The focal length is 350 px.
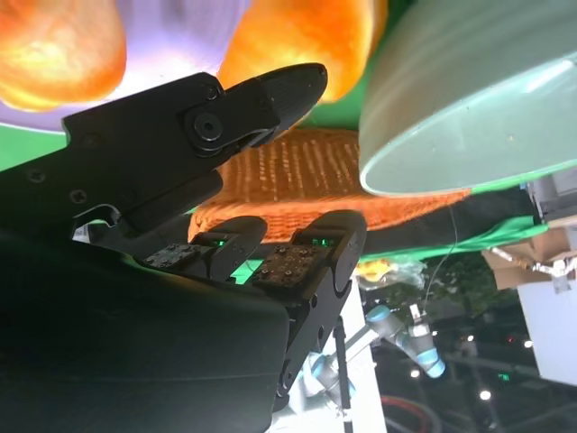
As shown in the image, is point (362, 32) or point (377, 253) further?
point (377, 253)

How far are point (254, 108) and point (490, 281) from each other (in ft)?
12.995

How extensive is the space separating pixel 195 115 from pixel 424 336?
1.279 meters

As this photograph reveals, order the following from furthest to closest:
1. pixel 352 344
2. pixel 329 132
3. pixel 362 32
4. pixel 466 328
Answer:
1. pixel 466 328
2. pixel 352 344
3. pixel 329 132
4. pixel 362 32

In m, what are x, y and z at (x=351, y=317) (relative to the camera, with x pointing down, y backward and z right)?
(0.554, -1.912, 0.313)

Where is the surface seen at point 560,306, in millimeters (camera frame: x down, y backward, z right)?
(512, -1960, 1508)

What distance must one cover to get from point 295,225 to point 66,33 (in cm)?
34.8

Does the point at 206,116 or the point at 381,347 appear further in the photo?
the point at 381,347

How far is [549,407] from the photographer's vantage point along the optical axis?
11.295ft

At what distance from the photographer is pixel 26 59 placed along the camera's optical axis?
14.0cm

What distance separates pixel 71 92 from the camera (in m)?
0.155

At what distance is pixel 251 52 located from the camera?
13.9 centimetres

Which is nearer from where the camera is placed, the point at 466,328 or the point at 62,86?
the point at 62,86

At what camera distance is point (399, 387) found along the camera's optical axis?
15.250 feet

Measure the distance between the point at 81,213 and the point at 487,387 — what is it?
5.272 meters

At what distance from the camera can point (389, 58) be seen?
0.584 ft

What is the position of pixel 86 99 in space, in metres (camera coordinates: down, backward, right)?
(-0.054, -0.161, -0.096)

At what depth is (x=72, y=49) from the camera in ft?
0.471

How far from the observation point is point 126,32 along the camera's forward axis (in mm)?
182

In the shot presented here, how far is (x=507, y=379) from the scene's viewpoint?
4050 millimetres

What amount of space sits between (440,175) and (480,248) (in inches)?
41.36

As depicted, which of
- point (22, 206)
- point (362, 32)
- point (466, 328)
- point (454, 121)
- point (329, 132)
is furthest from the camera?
point (466, 328)

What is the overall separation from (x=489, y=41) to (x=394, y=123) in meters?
0.048
